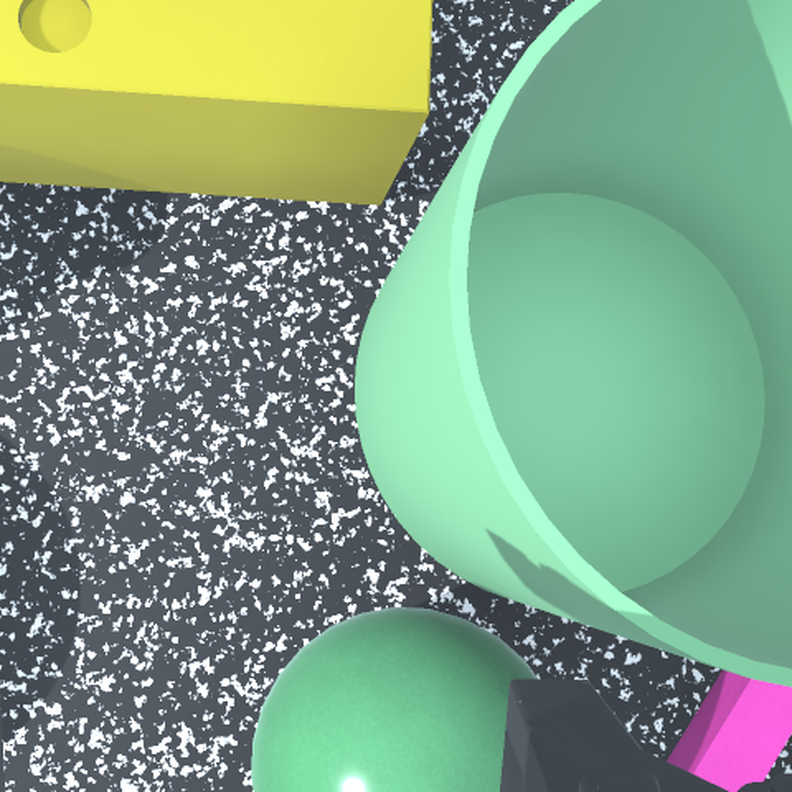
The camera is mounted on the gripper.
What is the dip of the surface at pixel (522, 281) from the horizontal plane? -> Around 0°.
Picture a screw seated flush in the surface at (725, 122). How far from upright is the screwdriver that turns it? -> Around 89°.
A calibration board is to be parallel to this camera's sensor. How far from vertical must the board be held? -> Around 79°.
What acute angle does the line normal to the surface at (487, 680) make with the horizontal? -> Around 41°.
